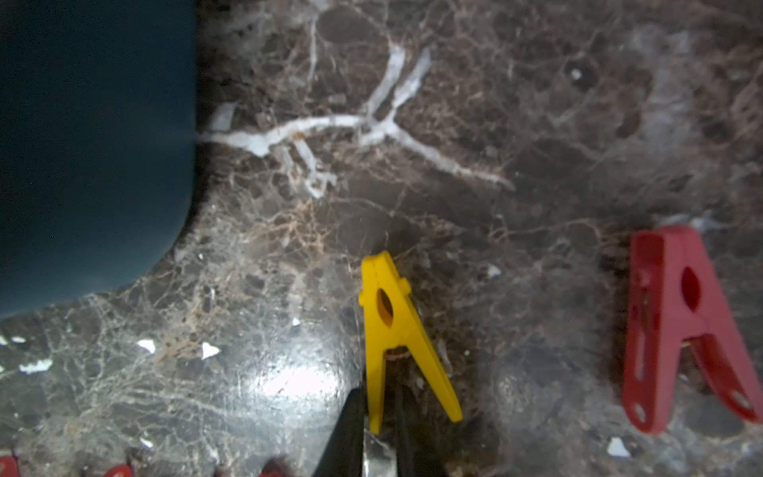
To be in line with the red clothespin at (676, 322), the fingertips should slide 8.3 cm to the right.
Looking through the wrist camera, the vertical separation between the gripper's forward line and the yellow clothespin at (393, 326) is 2.9 cm up.
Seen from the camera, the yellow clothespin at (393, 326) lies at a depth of 8.4 cm.
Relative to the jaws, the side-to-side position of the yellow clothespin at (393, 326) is 0.4 cm to the right.
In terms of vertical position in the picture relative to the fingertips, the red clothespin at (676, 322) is further up.
